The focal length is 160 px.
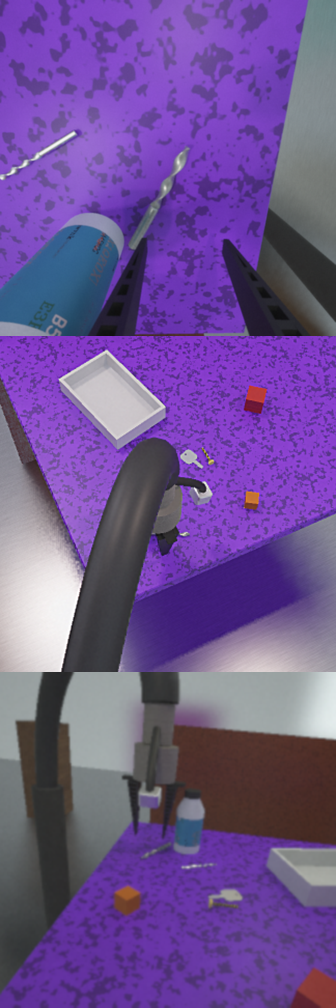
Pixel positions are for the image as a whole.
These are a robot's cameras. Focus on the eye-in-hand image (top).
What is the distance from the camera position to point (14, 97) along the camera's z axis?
99 mm

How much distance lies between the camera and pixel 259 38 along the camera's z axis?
90mm

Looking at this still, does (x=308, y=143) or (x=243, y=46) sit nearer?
(x=243, y=46)

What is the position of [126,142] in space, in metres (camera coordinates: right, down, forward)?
(-0.028, -0.018, 0.107)

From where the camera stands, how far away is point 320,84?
704 millimetres

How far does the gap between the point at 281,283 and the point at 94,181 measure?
56.75 inches

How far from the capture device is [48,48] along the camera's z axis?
0.09m

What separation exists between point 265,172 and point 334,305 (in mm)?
434

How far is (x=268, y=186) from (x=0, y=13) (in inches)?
7.74

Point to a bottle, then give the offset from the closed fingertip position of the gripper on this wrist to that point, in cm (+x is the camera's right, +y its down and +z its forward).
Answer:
(63, 281), offset (-6.0, 0.2, -3.0)

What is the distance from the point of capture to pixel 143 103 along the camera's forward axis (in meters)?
0.10

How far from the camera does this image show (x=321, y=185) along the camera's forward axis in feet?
2.77

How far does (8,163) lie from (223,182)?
15.5 cm

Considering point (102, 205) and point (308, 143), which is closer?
point (102, 205)

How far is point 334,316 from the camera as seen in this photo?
1.046ft

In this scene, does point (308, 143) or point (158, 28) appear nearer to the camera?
point (158, 28)

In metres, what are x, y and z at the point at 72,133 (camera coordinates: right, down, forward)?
(-0.061, -0.022, 0.101)

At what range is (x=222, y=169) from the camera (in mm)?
113
